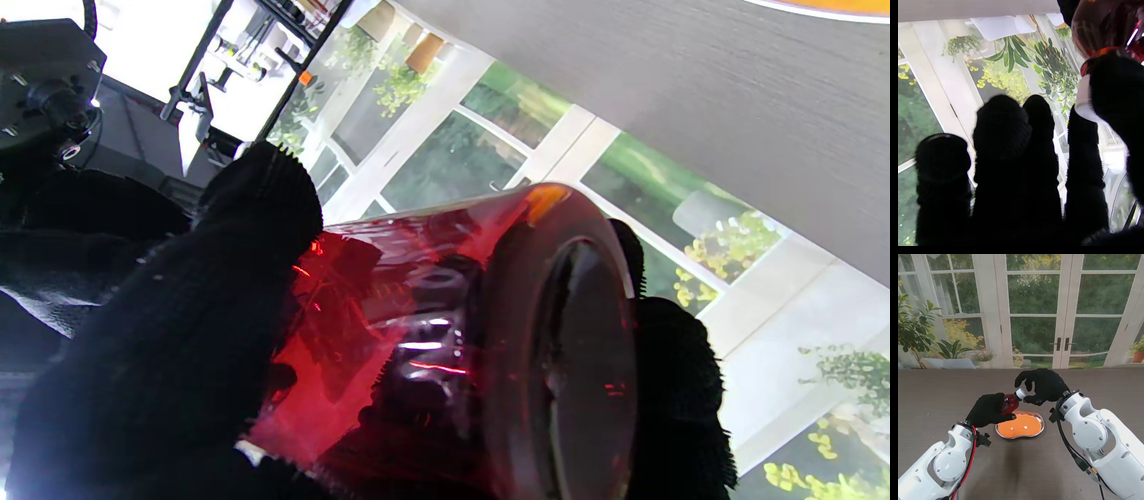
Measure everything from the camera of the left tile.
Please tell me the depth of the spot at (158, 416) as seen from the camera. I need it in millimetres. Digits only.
49

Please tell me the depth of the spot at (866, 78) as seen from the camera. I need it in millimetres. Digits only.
213

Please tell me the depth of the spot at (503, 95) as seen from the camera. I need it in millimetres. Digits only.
654

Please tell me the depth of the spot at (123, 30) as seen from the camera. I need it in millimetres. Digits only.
2227

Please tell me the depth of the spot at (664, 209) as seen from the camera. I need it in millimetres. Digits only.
483

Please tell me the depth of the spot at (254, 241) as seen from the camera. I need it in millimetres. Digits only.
67

